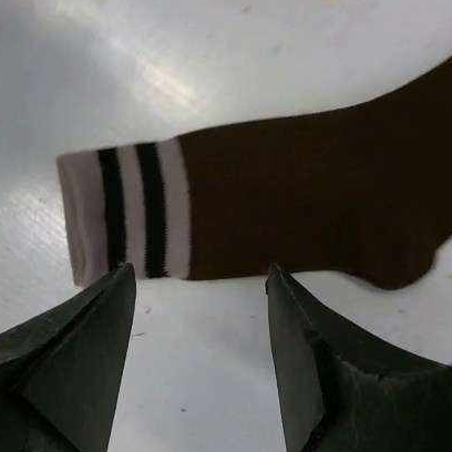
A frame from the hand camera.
### Should a gripper that must stay clear of the striped cuff avoid moving right from the brown sock located at x=357, y=189, as seen by the camera?
No

### If the striped cuff stays put and the brown sock located at x=357, y=189 is nudged so they separate, which way is the brown sock located at x=357, y=189 nudged, right or left, as the camera sees it?
Right

